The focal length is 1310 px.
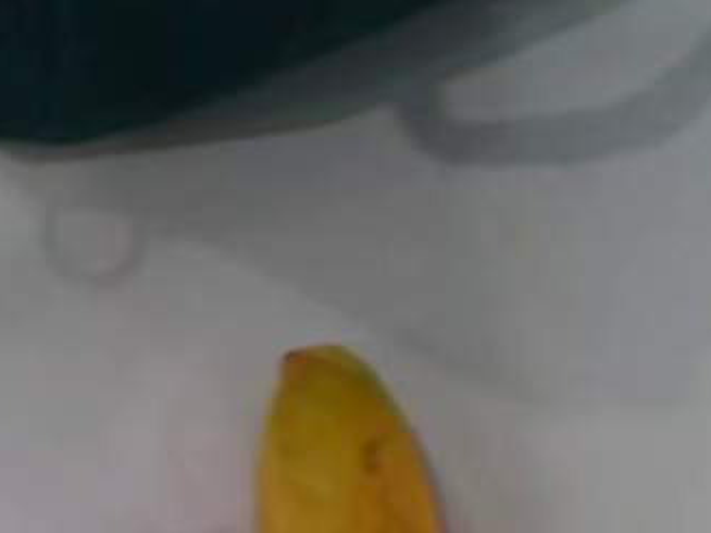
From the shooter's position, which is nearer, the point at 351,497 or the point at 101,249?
the point at 351,497

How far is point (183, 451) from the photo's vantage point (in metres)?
0.294

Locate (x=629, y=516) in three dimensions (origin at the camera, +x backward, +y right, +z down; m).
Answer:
(-0.298, 0.061, 0.056)

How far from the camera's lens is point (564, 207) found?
1.129ft

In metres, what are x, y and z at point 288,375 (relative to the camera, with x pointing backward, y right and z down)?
(-0.281, -0.014, 0.023)

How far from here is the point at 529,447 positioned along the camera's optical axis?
0.304 metres

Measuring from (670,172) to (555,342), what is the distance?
2.52 inches

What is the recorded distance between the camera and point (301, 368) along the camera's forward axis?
279 mm

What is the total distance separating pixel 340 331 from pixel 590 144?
9.1 cm

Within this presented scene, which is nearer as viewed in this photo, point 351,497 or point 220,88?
point 351,497

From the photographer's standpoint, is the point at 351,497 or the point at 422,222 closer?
the point at 351,497

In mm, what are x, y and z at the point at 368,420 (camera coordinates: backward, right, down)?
(-264, 3, 31)

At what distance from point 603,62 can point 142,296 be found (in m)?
0.147

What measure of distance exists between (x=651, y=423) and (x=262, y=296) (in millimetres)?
96

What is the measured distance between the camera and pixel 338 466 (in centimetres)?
25.4

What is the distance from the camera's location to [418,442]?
0.986 feet

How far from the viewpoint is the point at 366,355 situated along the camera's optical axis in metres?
0.312

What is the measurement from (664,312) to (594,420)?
0.037 m

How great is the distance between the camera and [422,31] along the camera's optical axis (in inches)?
14.78

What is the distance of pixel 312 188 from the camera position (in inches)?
13.39

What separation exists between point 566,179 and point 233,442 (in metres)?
0.116
